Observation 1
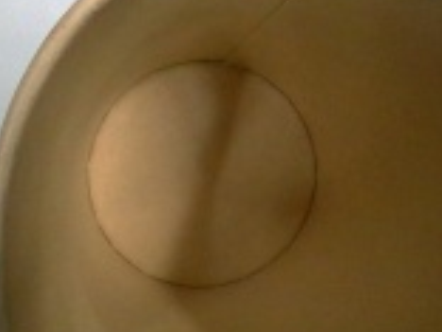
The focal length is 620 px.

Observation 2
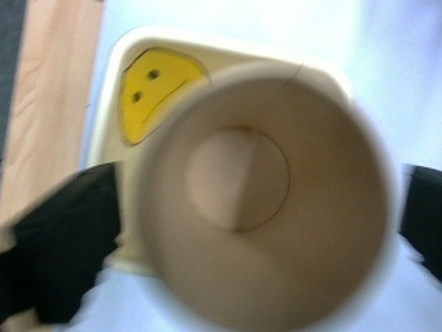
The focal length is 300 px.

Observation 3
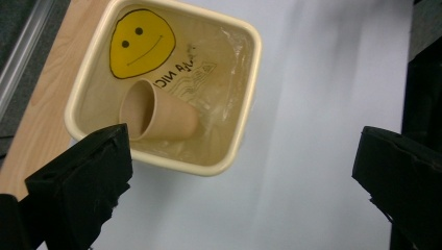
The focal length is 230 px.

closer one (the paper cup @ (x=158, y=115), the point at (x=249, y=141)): the paper cup @ (x=158, y=115)
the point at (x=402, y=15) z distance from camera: 39.6cm
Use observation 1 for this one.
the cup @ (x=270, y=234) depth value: 14.1cm
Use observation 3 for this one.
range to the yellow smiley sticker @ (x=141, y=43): 26.0cm
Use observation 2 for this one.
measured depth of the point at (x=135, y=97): 22.6cm
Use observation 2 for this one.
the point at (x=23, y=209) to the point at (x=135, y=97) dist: 24.7cm
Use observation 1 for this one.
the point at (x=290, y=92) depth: 12.7cm
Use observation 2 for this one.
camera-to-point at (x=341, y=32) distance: 33.0cm
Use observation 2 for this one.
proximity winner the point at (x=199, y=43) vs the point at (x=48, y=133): the point at (x=199, y=43)
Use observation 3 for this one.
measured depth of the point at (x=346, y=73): 37.4cm
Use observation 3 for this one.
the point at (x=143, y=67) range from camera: 27.8cm
